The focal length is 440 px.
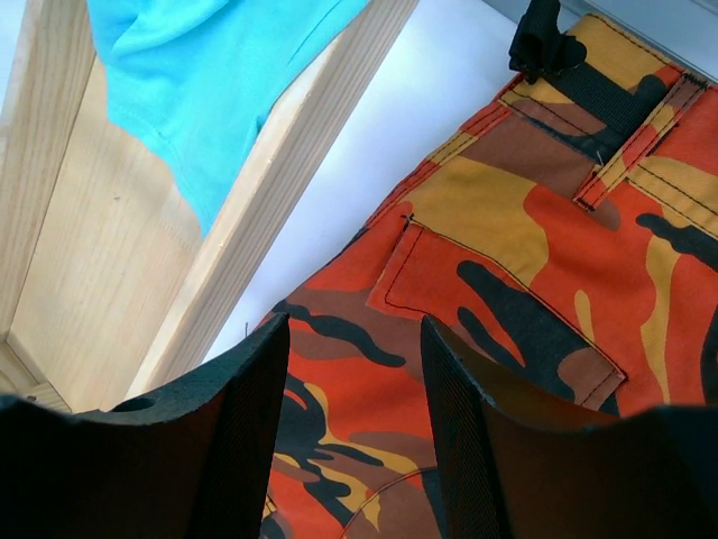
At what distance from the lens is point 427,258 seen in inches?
8.46

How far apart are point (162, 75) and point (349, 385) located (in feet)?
0.779

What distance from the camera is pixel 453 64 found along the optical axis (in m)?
0.238

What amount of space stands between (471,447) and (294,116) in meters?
0.194

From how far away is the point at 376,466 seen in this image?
270 millimetres

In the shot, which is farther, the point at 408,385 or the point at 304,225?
the point at 304,225

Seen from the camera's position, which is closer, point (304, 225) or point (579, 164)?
point (579, 164)

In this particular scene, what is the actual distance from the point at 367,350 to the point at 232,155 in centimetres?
14.4

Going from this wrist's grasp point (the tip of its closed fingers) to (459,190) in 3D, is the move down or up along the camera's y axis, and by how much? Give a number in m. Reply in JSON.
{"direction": "up", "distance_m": 0.054}

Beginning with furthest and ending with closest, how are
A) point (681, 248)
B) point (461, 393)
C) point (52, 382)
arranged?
point (52, 382)
point (681, 248)
point (461, 393)

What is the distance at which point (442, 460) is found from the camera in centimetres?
10.7

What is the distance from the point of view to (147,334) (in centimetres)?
37.9

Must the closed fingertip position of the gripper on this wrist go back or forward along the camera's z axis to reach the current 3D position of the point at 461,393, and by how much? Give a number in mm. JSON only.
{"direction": "back", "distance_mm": 62}

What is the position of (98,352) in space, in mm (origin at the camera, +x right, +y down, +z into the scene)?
(-250, 79, 415)

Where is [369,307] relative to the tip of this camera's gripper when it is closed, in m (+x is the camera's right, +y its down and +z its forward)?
(0.008, 0.003, 0.088)

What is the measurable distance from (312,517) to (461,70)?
0.298 metres

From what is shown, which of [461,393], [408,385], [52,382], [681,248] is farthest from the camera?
[52,382]

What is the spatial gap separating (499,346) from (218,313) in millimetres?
205

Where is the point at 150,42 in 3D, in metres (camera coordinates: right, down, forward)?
(-0.131, -0.141, 0.271)

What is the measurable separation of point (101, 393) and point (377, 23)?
0.412 metres

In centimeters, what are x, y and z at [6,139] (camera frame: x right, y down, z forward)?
(-28.6, -10.4, 35.1)

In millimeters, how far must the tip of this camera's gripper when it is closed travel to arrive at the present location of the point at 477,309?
89

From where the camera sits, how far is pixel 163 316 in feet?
1.204

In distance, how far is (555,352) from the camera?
0.660ft

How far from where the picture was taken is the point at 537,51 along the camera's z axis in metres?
0.160

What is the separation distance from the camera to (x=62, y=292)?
42.4cm
